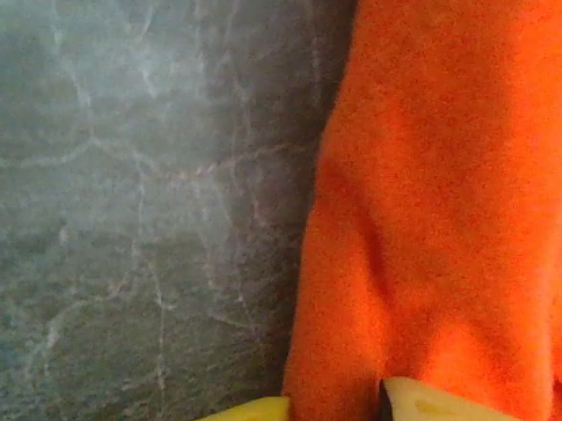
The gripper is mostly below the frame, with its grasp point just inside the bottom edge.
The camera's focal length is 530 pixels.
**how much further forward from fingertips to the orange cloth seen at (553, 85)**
2.5 centimetres

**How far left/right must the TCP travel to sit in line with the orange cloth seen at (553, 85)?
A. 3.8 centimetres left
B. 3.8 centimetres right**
B

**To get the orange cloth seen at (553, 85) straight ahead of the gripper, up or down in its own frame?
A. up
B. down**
A

